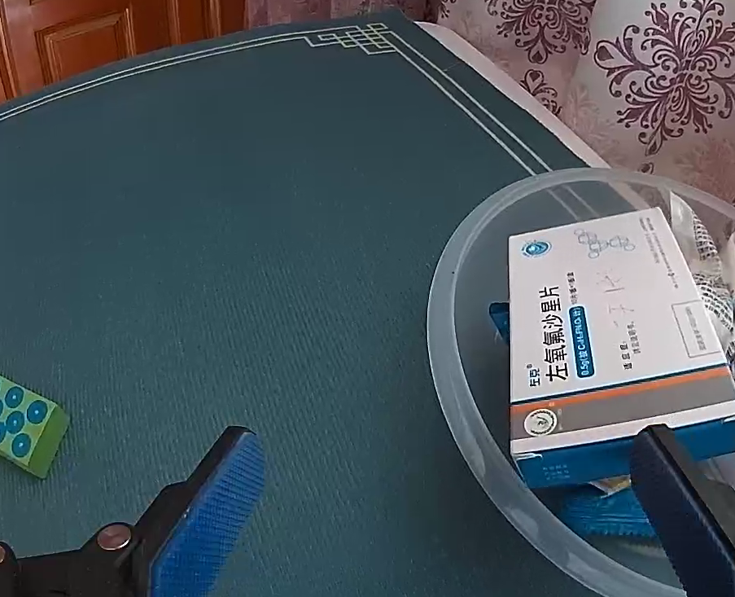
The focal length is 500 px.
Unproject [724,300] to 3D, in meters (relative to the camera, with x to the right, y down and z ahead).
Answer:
(0.134, 0.001, 0.155)

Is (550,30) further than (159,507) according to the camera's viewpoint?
Yes

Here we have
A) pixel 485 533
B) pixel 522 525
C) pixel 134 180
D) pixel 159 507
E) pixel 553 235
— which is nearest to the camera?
pixel 159 507

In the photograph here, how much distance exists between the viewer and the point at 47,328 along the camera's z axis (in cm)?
20.8

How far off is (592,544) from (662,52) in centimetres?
29.3

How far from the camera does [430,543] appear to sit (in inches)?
6.10

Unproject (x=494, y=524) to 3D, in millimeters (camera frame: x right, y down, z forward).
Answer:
(42, 79, 158)

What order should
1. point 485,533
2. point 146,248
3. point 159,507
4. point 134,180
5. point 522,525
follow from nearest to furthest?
point 159,507, point 522,525, point 485,533, point 146,248, point 134,180

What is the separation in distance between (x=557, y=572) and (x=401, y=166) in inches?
9.00

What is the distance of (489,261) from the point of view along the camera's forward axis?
20.6cm

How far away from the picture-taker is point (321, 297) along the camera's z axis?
0.224 m

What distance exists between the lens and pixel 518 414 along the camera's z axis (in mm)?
137

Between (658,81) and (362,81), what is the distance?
0.217m

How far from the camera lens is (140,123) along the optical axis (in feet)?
1.048

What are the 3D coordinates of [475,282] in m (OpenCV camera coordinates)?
(0.043, -0.006, 0.197)

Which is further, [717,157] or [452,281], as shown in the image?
[717,157]

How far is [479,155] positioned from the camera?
0.299 meters

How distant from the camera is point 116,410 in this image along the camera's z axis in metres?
0.184

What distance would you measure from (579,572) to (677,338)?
0.075 meters

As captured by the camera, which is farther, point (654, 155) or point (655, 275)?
point (654, 155)

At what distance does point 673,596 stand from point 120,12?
1021mm

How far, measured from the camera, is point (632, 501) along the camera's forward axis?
14.1 centimetres

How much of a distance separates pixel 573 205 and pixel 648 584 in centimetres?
18.6
